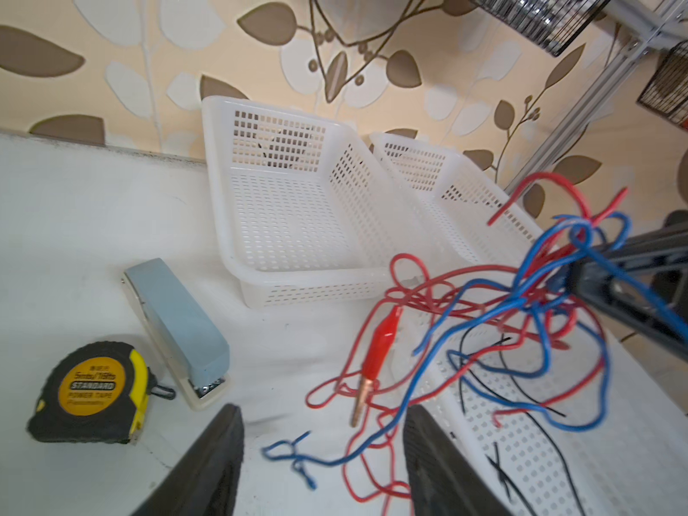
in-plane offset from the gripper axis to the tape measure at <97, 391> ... 7 in to the left, then 4 in down
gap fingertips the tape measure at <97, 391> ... 9 in
